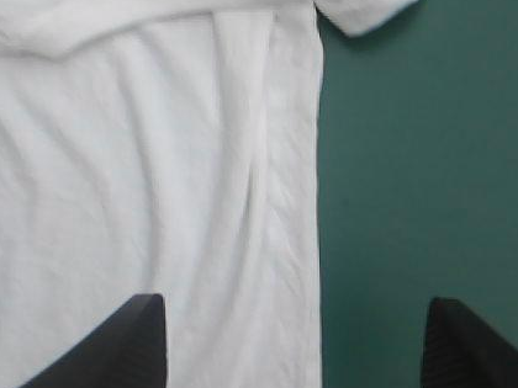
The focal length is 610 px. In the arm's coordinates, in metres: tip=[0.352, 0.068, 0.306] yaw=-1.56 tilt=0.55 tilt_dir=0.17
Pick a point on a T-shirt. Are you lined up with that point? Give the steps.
T-shirt: pixel (110, 72)
Where the gripper would land: (324, 309)
Offset right in the picture ≈ -0.133 m
Offset up in the picture ≈ 0.140 m
Picture right, in the arm's axes = (cos(yaw), sin(yaw)) = (cos(-1.56), sin(-1.56)) = (0.011, -1.000)
Picture up, in the arm's axes = (-sin(yaw), cos(yaw)) = (1.000, 0.011)
Move = offset right × picture right + offset up × picture up = -0.133 × (0.011, -1.000) + 0.140 × (1.000, 0.011) = (0.139, 0.135) m
Target = tip + move = (0.352, 0.068) + (0.139, 0.135) = (0.491, 0.203) m
Length of the move = √(0.139² + 0.135²) = 0.194 m
Lined up (within 0.02 m)? 0.194 ≥ 0.02, so no
